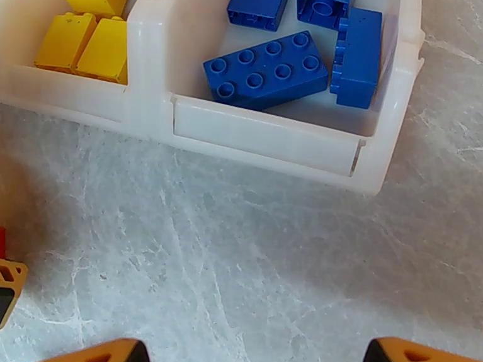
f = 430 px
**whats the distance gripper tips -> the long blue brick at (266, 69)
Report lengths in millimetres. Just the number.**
165

